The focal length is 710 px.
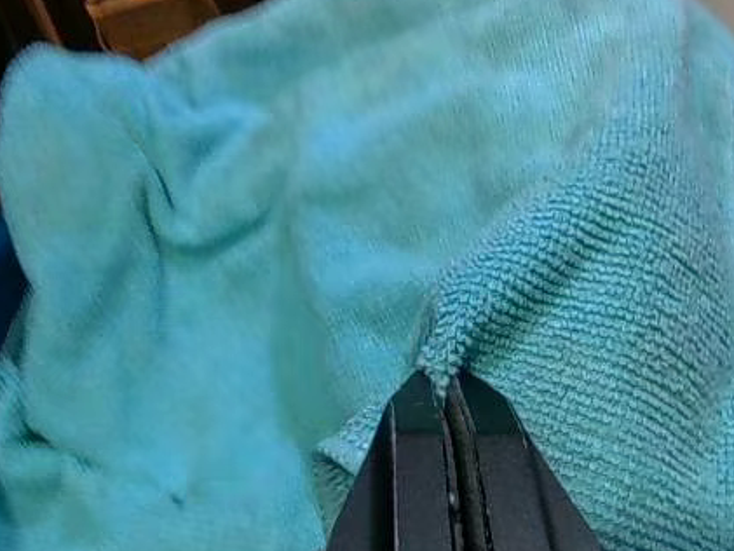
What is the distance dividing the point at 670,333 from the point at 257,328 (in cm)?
12.0

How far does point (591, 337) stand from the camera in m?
0.114

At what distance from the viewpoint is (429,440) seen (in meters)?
0.092

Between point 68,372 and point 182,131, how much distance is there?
0.089 metres

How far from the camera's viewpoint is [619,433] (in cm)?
10.7

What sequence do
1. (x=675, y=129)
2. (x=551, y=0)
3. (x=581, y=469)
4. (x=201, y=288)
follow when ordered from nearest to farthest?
(x=581, y=469) → (x=675, y=129) → (x=551, y=0) → (x=201, y=288)

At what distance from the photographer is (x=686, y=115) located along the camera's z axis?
142 millimetres

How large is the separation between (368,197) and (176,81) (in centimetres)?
11.5

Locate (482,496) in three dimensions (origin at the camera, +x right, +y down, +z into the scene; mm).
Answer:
(14, 26, 82)

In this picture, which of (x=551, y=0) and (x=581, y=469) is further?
(x=551, y=0)

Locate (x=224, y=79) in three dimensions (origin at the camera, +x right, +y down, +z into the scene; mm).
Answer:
(-49, -66, 243)

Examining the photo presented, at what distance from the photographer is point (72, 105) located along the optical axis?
24.8 cm

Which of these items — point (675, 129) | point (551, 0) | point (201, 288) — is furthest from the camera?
point (201, 288)

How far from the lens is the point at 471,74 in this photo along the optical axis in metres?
0.180

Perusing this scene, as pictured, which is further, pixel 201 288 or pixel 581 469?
pixel 201 288

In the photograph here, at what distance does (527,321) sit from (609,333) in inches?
0.52

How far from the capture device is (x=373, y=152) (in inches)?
7.08

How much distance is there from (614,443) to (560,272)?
29 mm

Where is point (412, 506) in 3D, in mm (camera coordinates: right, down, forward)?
(5, 26, 79)

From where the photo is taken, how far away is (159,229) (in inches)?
9.40

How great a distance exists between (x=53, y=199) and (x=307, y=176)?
0.106 meters

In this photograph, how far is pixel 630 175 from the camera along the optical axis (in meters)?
0.125

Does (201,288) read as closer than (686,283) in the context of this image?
No
